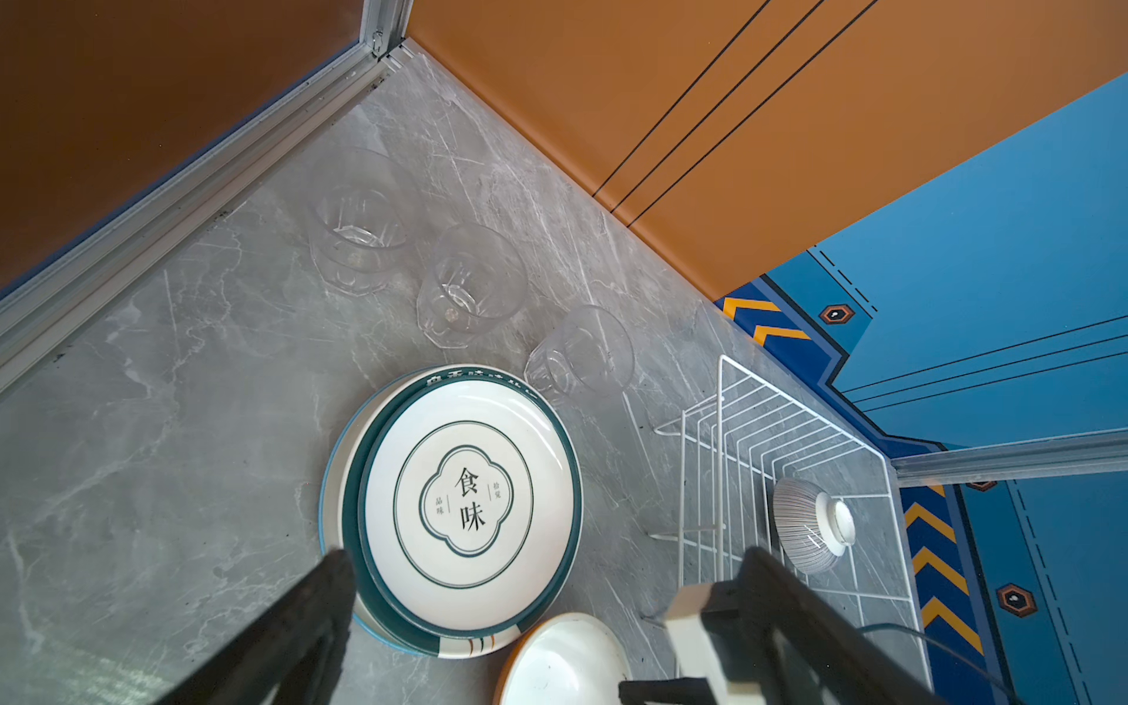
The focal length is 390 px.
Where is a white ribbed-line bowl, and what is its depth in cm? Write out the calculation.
Pixel: (812, 517)
Opposite edges: (777, 533), (849, 511)
Size in pixels = sqrt((849 - 777)^2 + (533 - 511)^2) = 75 px
True size: about 9.2 cm
Depth = focal length * true size / size in pixels = 390 * 9.2 / 75 = 47.8 cm
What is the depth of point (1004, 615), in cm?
65.2
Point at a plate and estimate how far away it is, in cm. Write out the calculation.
Pixel: (472, 436)
Opposite edges: (363, 479), (579, 533)
Size in pixels = sqrt((579 - 363)^2 + (533 - 479)^2) = 223 px
True size: about 18.2 cm
Depth = focal length * true size / size in pixels = 390 * 18.2 / 223 = 31.8 cm
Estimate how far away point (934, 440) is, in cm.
78.2
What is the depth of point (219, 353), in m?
0.29
